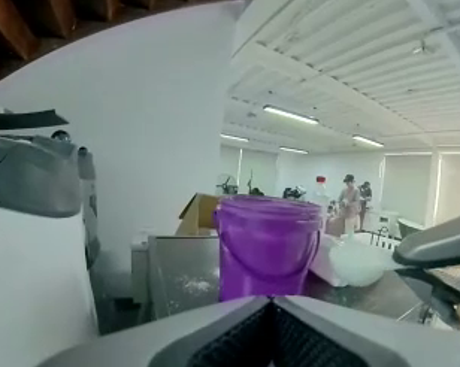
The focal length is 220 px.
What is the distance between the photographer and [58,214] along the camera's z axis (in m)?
0.294

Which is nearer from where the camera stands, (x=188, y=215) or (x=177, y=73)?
(x=188, y=215)

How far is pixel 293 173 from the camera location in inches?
219.06

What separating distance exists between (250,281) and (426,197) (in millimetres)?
5861

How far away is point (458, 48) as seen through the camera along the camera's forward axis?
117.3cm

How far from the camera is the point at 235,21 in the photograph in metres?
1.618

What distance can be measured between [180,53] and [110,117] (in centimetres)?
65.3

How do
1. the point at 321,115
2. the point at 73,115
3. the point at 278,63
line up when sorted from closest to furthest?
the point at 73,115
the point at 278,63
the point at 321,115

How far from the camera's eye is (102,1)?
3.245ft

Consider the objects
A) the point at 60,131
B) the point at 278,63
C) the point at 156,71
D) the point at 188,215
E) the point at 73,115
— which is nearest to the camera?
the point at 60,131

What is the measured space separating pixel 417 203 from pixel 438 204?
0.564m

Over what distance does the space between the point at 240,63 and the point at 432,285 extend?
314.4cm

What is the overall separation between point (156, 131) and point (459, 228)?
5.255ft

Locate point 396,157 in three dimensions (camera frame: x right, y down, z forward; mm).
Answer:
(4005, -656, 4537)

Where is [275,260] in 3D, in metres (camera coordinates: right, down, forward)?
(0.057, 0.101, 0.279)

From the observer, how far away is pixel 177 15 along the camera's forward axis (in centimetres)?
139.8

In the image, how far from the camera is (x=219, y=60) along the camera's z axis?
1627 millimetres

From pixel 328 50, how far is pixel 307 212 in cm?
262.1

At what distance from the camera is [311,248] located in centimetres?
29.6

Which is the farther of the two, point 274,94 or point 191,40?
point 274,94

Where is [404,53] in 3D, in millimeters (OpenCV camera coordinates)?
(1796, -1426, 1760)

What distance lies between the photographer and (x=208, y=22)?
151.9 centimetres

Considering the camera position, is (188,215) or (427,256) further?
(188,215)
